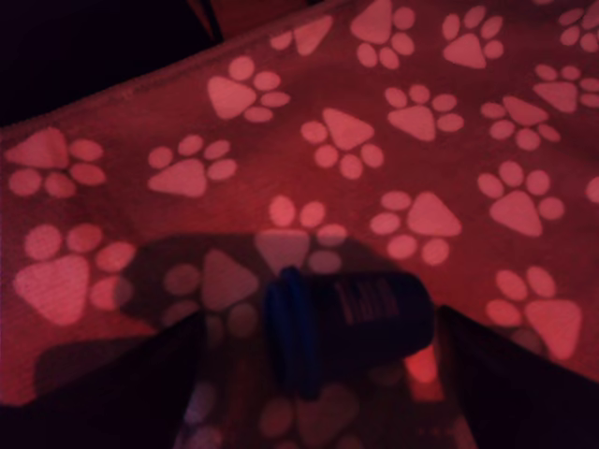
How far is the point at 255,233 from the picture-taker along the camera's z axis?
147 millimetres

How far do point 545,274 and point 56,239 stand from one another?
0.527 ft

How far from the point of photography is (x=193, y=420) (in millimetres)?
123

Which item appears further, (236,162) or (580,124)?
(580,124)

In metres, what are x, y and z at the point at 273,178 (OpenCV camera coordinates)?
(-0.011, -0.019, 0.158)

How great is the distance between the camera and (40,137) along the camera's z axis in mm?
148

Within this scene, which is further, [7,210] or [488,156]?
[488,156]

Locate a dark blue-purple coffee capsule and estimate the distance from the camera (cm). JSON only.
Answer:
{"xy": [346, 324], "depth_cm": 11.0}

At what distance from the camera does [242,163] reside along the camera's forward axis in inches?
6.24

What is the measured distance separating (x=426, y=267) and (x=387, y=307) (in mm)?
40

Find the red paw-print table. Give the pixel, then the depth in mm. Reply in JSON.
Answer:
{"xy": [420, 140], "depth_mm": 176}

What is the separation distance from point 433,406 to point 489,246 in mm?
61

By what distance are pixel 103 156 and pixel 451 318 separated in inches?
5.03

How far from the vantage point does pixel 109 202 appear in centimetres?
14.0

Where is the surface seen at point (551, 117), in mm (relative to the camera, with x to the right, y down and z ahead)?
(109, -49, 185)

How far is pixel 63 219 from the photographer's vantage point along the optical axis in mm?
132

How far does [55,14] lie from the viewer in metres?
0.20

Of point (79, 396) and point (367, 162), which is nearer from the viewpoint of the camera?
point (79, 396)

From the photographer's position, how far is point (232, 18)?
213 mm
